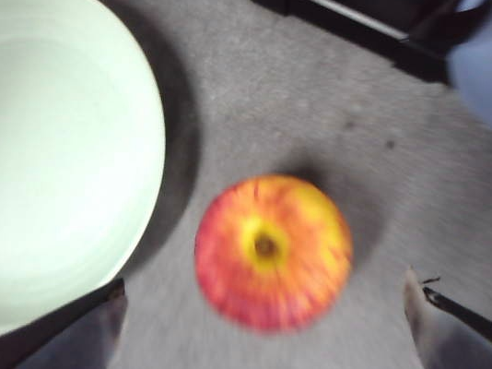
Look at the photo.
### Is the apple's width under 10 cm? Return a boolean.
True

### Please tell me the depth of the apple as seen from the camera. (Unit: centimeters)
17.5 cm

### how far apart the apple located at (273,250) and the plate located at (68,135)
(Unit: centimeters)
15.2 cm

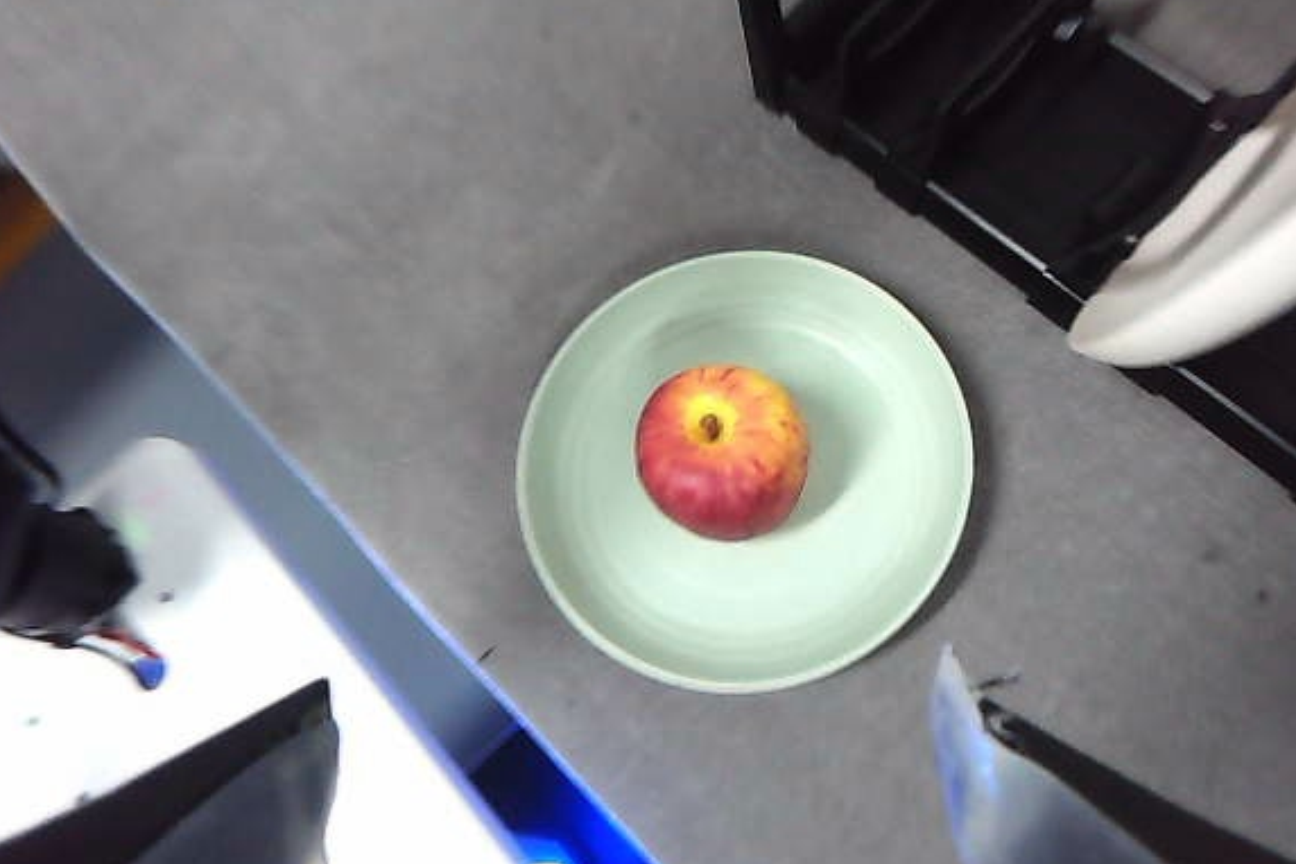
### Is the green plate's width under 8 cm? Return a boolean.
False

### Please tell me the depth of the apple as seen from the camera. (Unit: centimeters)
40.2 cm

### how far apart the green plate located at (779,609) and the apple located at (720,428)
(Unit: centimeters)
8.9 cm

